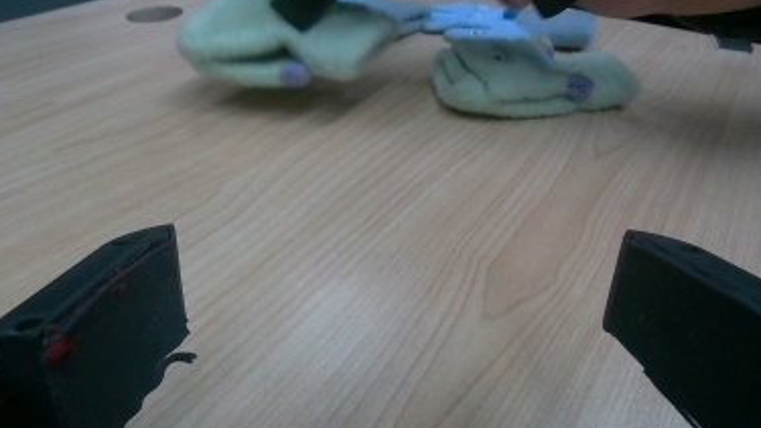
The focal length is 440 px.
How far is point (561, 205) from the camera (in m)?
0.197
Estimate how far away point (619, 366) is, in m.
0.137
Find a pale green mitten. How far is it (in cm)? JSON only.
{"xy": [500, 78], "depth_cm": 24.3}
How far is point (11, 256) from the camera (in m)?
0.173
